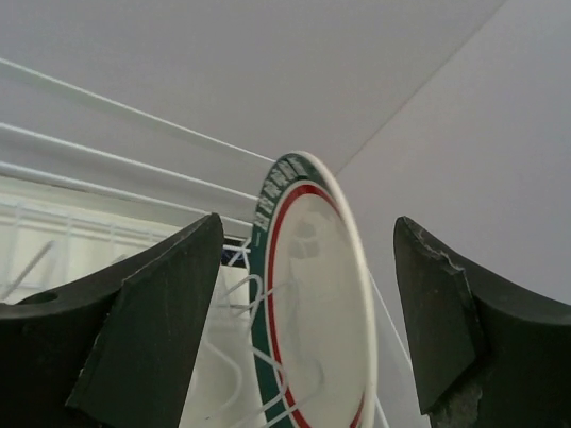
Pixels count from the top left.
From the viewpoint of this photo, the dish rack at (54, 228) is 12.0 inches away.
